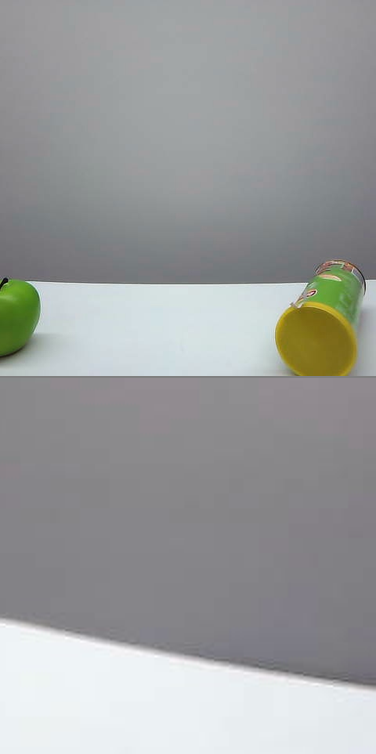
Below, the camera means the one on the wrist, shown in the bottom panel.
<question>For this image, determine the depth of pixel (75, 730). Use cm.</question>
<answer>about 43.6 centimeters</answer>
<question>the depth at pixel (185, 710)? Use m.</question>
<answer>about 0.468 meters</answer>
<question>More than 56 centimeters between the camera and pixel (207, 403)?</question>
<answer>yep</answer>
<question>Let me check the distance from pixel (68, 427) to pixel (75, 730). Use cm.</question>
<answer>about 41.4 centimeters</answer>
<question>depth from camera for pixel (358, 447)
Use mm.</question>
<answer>about 818 millimeters</answer>
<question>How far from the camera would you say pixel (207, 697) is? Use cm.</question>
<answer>about 48.1 centimeters</answer>
